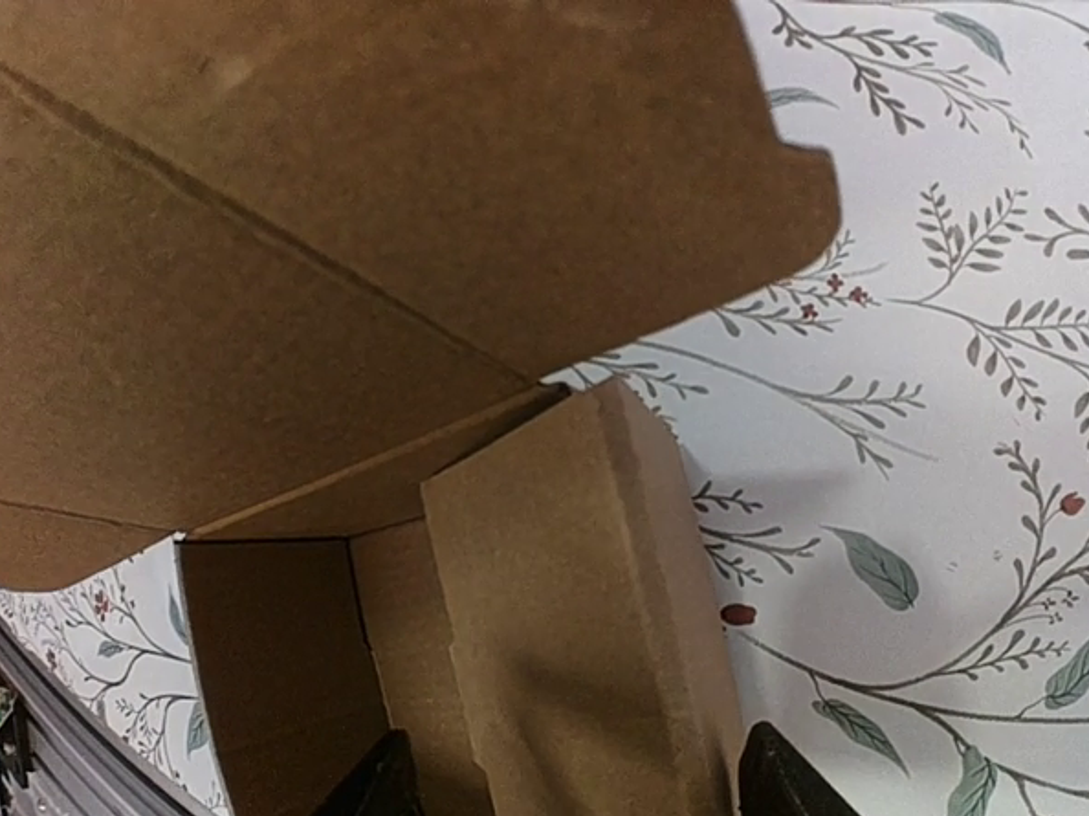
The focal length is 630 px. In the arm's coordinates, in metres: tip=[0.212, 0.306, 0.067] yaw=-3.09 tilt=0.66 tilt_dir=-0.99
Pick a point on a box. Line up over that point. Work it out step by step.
Box: at (552, 670)
Where the gripper would land: (579, 755)
Error right in the image ~ -0.005 m
Error up in the image ~ 0.015 m
Image right, in the arm's axes = (cos(yaw), sin(yaw)) = (cos(-3.09), sin(-3.09)) = (-0.999, -0.052)
Image up, in the arm's axes = (-sin(yaw), cos(yaw)) = (0.052, -0.999)
Move = error right * image right + error up * image up = -0.005 * (-0.999, -0.052) + 0.015 * (0.052, -0.999) = (0.006, -0.015) m
New position = tip + move = (0.212, 0.306) + (0.006, -0.015) = (0.218, 0.291) m
Length of the move = sqrt(0.006**2 + (-0.015)**2) = 0.016 m
Lined up to begin with (within 0.02 m)? 0.016 < 0.02, so yes
